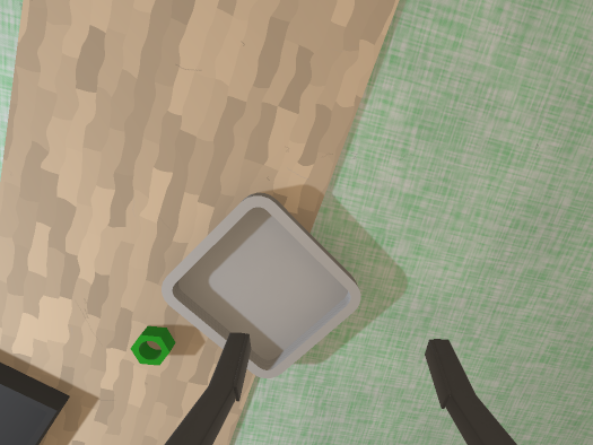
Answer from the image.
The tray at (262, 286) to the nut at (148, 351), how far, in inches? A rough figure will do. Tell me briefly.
4in or so.
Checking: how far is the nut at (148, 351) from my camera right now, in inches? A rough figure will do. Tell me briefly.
Around 10in.
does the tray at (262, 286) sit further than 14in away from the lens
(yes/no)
No.
